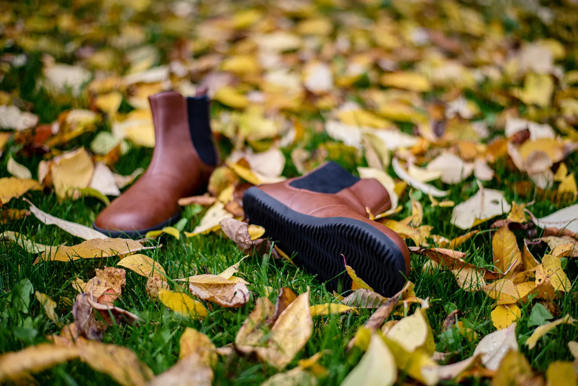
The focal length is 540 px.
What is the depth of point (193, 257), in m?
0.66
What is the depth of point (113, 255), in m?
0.62
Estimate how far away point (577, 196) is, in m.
0.76
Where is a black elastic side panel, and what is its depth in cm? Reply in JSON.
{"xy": [201, 129], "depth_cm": 80.6}
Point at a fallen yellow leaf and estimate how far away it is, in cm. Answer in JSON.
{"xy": [92, 249], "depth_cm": 61.4}
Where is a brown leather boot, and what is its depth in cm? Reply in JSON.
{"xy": [333, 227], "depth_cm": 58.2}
